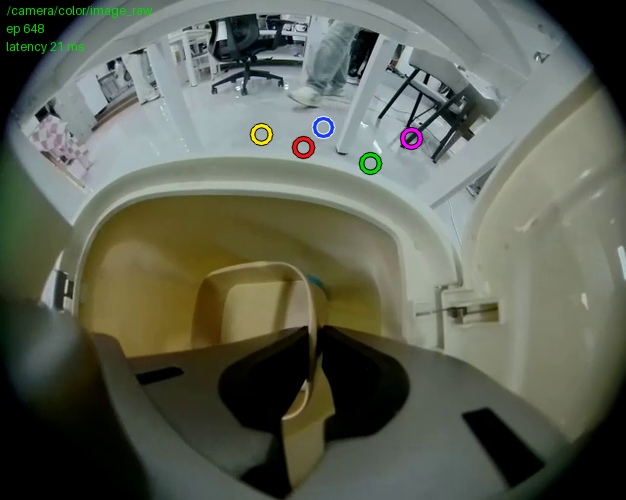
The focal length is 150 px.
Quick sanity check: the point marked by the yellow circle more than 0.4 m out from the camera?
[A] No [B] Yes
[B] Yes
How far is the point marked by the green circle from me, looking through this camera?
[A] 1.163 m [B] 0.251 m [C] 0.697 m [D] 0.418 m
[C] 0.697 m
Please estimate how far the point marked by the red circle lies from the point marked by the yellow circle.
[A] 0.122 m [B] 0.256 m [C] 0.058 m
[B] 0.256 m
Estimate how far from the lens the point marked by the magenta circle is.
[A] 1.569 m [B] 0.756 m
[B] 0.756 m
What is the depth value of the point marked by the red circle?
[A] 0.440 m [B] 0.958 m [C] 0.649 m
[C] 0.649 m
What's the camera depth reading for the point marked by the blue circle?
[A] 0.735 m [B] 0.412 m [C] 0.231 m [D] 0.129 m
[A] 0.735 m
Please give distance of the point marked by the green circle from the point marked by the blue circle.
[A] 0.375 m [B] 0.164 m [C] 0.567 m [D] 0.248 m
[A] 0.375 m
